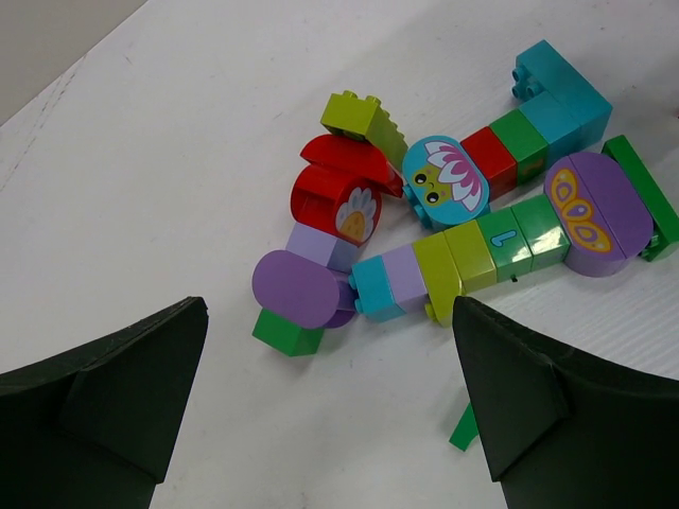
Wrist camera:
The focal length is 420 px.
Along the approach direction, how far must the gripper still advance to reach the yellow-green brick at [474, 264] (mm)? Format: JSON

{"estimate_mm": 57}

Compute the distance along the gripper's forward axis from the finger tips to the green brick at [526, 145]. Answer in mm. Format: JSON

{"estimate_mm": 116}

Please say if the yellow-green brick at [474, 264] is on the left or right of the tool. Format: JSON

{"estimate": "right"}

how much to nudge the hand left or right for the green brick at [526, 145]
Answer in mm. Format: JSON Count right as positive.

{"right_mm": 111}

